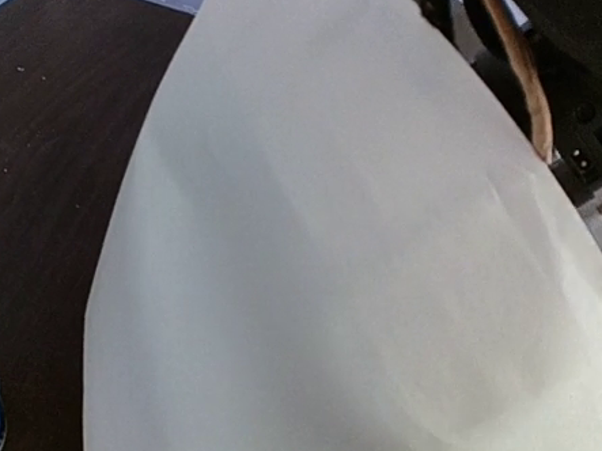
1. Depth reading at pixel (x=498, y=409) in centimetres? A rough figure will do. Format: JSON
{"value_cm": 9}
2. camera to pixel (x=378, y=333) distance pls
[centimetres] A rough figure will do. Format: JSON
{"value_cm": 12}
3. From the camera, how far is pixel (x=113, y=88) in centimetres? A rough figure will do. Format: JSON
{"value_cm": 45}
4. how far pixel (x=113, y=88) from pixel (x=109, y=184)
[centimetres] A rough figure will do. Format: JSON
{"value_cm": 13}
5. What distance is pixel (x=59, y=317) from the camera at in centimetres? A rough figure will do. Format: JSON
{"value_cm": 30}
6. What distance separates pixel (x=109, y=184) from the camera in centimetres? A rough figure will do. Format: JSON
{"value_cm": 38}
